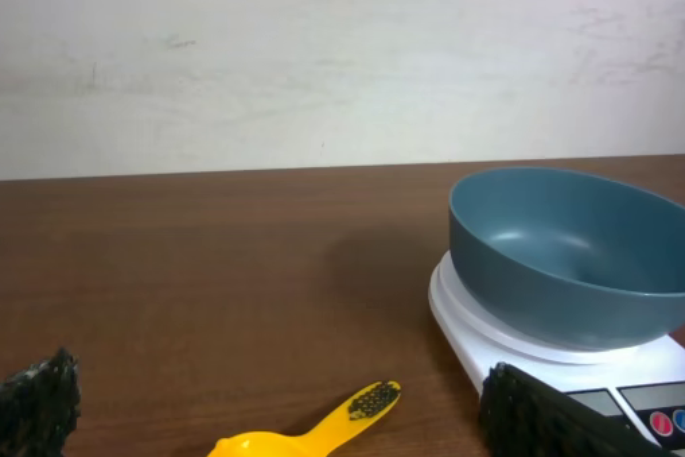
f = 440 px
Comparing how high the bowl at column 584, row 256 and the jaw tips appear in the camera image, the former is higher.
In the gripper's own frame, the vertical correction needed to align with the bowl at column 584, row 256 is 10 cm down.
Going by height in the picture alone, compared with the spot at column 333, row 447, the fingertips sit higher.
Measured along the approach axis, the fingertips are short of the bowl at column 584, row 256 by 24 cm.
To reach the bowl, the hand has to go right.
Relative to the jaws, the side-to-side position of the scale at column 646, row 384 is 23 cm to the right.
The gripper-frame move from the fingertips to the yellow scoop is 2 cm to the left, 13 cm down and 8 cm forward.
